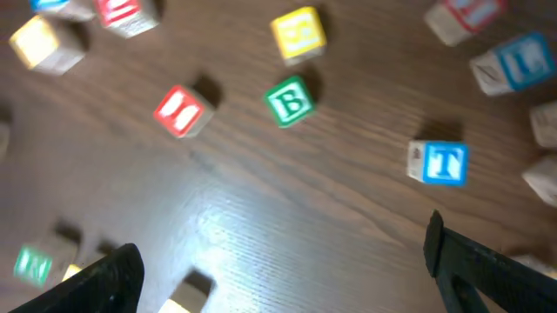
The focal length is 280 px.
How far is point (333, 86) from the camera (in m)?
0.23
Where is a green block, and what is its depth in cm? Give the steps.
Pixel: (289, 100)
Edges: (280, 83), (299, 120)
Apparent size = √((299 - 280)² + (120 - 83)²) = 42 px
Actual size ≈ 3.1 cm
Distance from the camera = focal length × actual size / apparent size = 280 × 3.1 / 42 = 20.7 cm
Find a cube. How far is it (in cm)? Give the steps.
Pixel: (297, 27)
Edges: (278, 43), (321, 27)
Apparent size = √((321 - 278)² + (43 - 27)²) = 46 px
Actual size ≈ 3.3 cm
Distance from the camera = focal length × actual size / apparent size = 280 × 3.3 / 46 = 20.1 cm
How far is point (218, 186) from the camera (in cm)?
25.4
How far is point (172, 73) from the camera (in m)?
0.25
